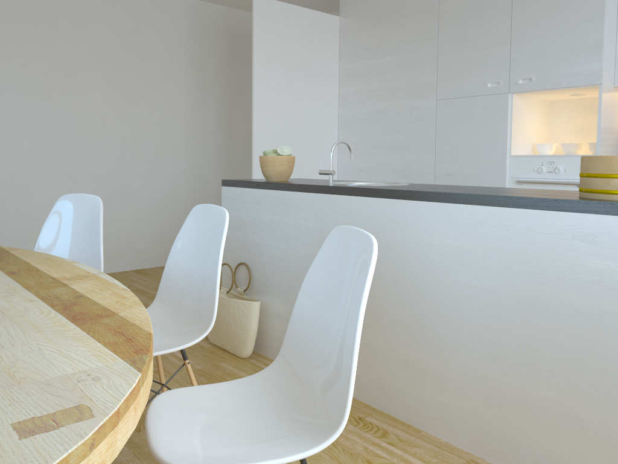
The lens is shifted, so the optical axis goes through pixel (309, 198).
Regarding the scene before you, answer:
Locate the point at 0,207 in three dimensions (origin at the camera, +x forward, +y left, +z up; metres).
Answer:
(4.41, 2.55, -0.08)

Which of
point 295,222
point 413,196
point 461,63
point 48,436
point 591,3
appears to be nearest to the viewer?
point 48,436

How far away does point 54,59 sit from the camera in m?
4.61

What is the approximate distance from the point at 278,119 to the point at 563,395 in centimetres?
330

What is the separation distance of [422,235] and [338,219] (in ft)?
1.54

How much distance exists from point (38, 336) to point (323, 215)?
5.35 ft

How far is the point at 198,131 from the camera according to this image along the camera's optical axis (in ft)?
18.2

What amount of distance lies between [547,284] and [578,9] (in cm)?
236

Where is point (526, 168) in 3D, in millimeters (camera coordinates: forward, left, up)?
(3647, -1485, 205)

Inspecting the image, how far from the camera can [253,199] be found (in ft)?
9.67

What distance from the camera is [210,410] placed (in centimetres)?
130

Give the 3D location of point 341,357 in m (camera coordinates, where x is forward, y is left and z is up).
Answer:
(1.20, -0.07, -0.36)

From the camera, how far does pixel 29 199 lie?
179 inches

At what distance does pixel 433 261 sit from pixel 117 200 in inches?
149

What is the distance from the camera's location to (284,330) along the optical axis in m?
2.78

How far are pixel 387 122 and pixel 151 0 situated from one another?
2.60 meters

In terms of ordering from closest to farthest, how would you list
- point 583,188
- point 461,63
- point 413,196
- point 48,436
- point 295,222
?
1. point 48,436
2. point 583,188
3. point 413,196
4. point 295,222
5. point 461,63

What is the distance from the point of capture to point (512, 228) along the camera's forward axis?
180cm

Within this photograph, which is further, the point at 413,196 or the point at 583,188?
the point at 413,196

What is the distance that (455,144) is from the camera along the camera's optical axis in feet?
13.3

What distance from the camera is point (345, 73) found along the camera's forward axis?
4.90 m
